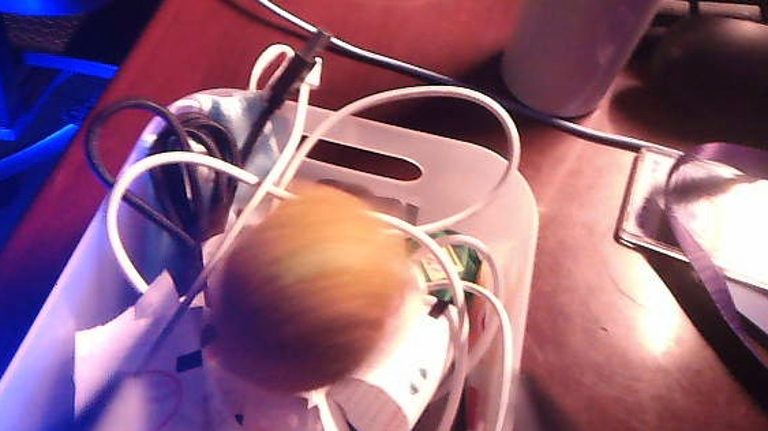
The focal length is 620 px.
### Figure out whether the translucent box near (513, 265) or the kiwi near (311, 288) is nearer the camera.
kiwi

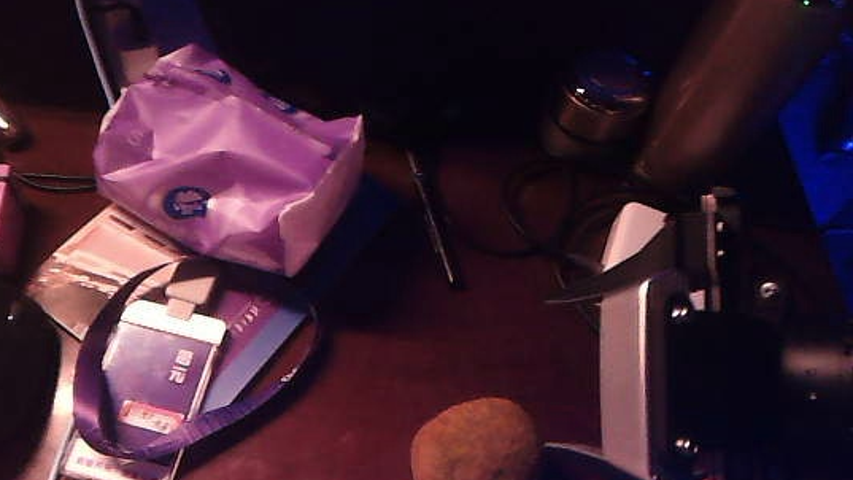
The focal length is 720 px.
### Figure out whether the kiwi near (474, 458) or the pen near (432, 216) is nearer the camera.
kiwi

